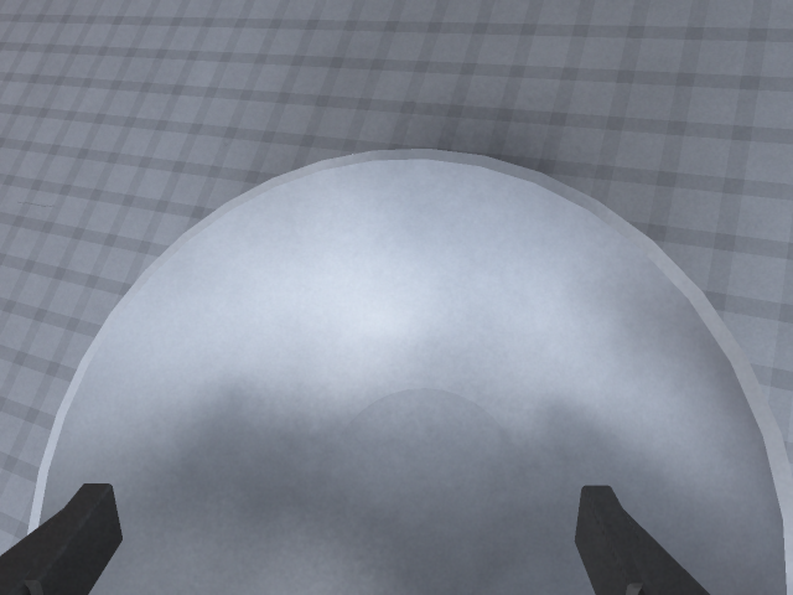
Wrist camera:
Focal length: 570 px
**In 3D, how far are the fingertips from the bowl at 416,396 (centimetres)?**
It measures 7.7 cm.

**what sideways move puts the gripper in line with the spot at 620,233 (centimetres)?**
About 5.7 cm right, I think.

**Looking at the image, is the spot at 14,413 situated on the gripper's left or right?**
That's left.

